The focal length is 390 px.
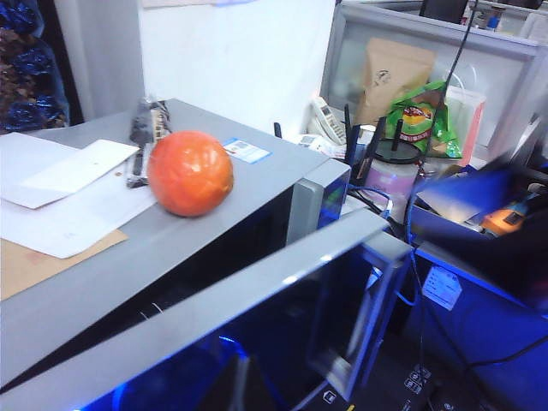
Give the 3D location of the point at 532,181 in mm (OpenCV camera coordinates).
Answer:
(203, -20, 316)

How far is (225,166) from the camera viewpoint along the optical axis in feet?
1.122

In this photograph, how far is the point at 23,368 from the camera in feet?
0.748

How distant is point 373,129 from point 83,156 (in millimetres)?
666

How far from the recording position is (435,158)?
40.69 inches

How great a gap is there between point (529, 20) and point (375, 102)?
118.9cm

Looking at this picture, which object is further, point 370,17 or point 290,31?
point 370,17

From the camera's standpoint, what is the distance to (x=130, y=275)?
0.981 feet

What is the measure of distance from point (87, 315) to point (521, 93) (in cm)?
108.2

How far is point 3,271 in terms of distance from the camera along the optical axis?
0.930 feet

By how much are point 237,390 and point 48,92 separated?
0.675 meters

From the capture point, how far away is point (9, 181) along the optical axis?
377 mm

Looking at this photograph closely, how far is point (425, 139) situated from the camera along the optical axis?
1001 mm

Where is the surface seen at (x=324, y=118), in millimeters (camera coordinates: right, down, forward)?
(122, -254, 1119)

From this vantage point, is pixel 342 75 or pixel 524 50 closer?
pixel 524 50

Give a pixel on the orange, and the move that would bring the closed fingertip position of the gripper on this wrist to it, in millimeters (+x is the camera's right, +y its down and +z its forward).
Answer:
(190, 172), offset (-66, -66, 227)

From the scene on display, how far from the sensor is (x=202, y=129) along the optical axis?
0.535 meters

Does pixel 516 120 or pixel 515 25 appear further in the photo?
pixel 515 25
